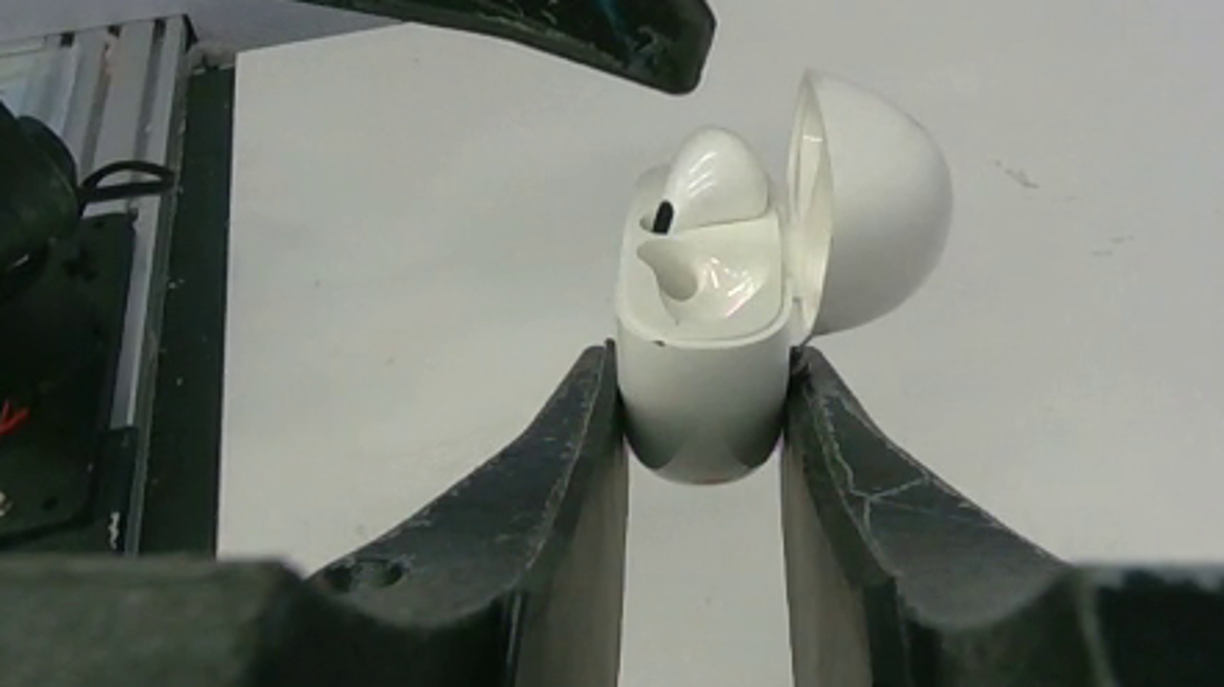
### Quick check: width of the whitish earbud at pixel column 718, row 184?
Approximately 1.3 centimeters.

### Checking: how far is the charging case at pixel column 732, row 289 from my camera right now?
Approximately 12.4 centimeters.

### What's the camera's distance to the whitish earbud at pixel column 718, row 184?
Approximately 13.6 centimeters.

